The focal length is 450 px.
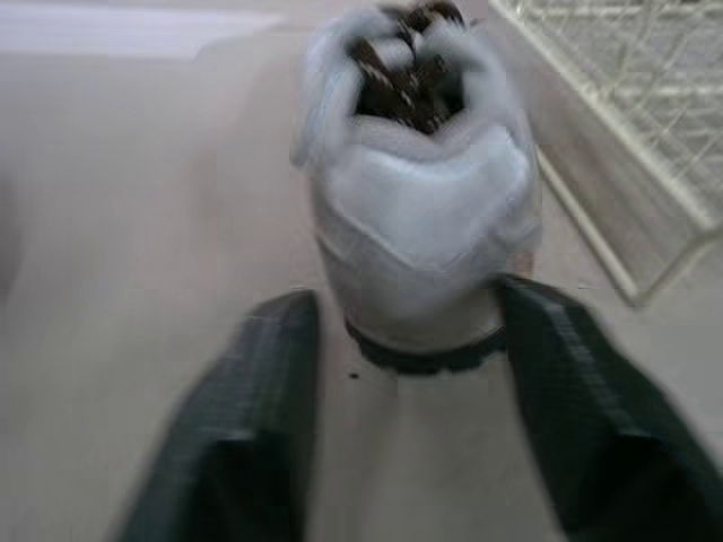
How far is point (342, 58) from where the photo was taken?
92 mm

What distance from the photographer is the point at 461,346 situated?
10.0 cm

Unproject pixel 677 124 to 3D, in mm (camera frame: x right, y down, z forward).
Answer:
(121, -56, 174)

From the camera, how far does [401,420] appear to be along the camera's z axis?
98mm

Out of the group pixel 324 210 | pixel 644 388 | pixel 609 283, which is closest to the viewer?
pixel 644 388

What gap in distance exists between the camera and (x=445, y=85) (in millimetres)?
96

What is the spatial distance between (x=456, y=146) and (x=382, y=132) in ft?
0.046

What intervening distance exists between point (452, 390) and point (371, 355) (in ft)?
0.068

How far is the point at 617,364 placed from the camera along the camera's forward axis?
63mm

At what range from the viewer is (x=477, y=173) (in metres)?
0.079

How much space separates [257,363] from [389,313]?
30 mm

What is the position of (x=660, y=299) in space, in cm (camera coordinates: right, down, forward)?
(8.2, 0.9, 12.4)

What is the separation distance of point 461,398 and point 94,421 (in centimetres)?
8.2

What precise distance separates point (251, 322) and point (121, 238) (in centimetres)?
8.1

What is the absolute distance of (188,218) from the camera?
0.140 meters

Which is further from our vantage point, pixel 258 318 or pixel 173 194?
pixel 173 194

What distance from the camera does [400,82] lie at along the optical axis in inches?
3.67

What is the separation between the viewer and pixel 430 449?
0.305ft

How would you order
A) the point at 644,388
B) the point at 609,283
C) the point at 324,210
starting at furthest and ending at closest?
1. the point at 609,283
2. the point at 324,210
3. the point at 644,388

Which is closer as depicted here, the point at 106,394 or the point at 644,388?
the point at 644,388

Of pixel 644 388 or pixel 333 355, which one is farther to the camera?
pixel 333 355

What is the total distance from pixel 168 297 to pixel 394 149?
76mm

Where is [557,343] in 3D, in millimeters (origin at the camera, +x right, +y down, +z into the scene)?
(29, 12, 68)
